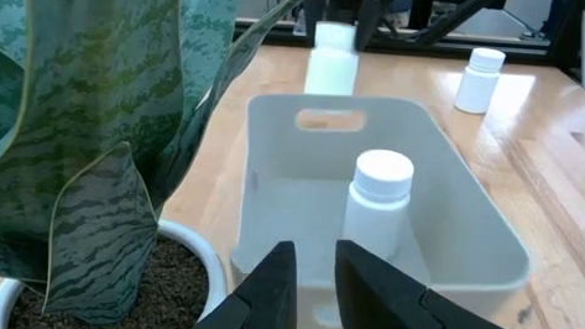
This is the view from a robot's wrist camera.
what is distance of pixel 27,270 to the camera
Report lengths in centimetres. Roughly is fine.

~12 cm.

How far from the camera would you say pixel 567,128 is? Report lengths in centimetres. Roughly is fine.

~47 cm.

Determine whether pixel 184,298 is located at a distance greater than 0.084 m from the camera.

Yes.

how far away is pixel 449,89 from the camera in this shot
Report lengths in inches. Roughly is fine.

~22 in.

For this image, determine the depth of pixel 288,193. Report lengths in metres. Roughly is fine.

~0.35 m.

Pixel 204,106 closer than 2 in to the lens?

No.

